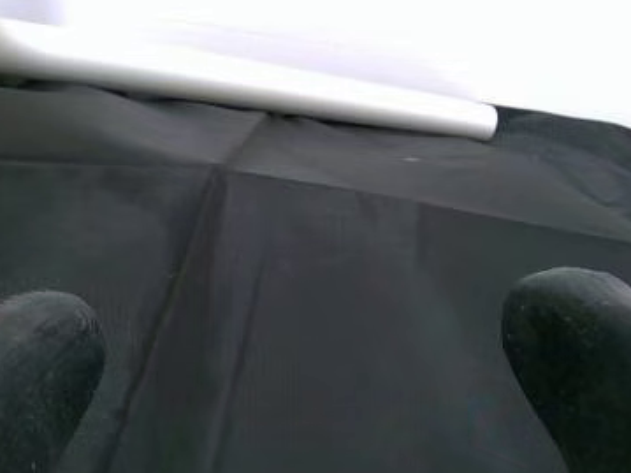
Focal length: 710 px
The depth of the spot at column 389, row 201 is 36.1 cm.
The spot at column 596, row 466 has a depth from the camera of 8.3 cm.
From the lens, the spot at column 480, row 252 is about 32.2 cm away.
As for the spot at column 350, row 352 and the spot at column 412, row 285, the farther away is the spot at column 412, row 285.
The depth of the spot at column 199, row 349 is 21.5 cm.
The depth of the spot at column 194, row 301 is 24.0 cm.
The spot at column 412, row 285 lies at a distance from the spot at column 194, row 301 of about 8.8 cm.
